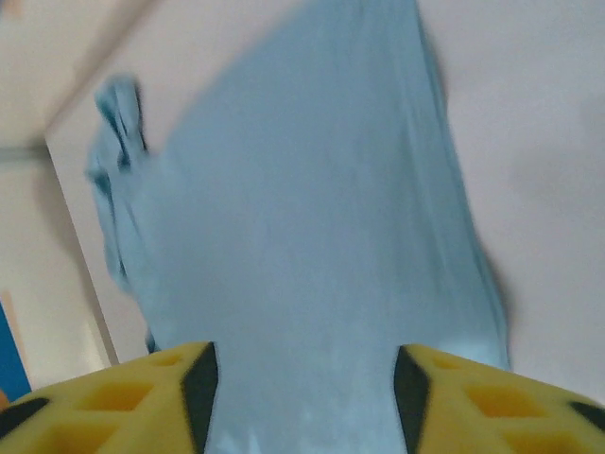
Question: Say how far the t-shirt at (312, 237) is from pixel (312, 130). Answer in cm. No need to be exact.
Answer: 10 cm.

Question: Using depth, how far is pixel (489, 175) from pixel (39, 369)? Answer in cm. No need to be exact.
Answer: 78 cm.

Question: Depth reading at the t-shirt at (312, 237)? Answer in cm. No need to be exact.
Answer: 34 cm.

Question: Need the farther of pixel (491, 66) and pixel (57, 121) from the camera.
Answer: Pixel (57, 121).

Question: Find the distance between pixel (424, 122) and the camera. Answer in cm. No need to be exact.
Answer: 26 cm.

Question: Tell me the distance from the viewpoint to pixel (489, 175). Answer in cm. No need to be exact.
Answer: 24 cm.

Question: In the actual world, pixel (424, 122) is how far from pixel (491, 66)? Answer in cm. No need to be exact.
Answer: 5 cm.

